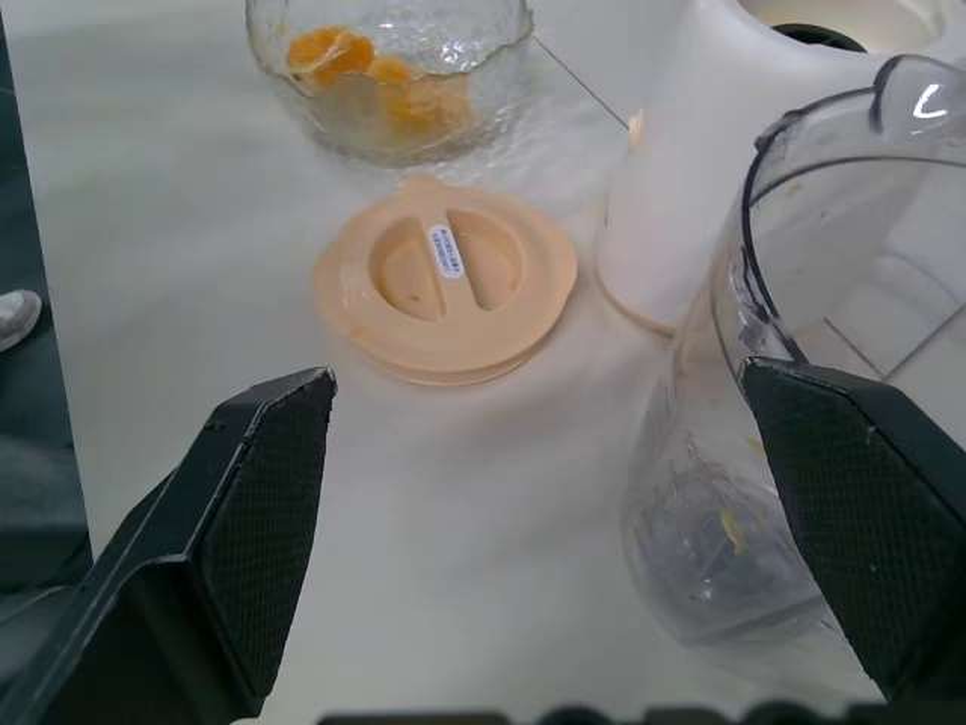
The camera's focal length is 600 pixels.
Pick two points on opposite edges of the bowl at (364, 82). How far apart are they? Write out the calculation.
Actual size ≈ 14.8 cm
Endpoints: (272, 82), (513, 82)
Apparent size = 513 - 272 = 241 px
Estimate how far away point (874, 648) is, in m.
0.070
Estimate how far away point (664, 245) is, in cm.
28.4
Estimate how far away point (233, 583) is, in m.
0.063
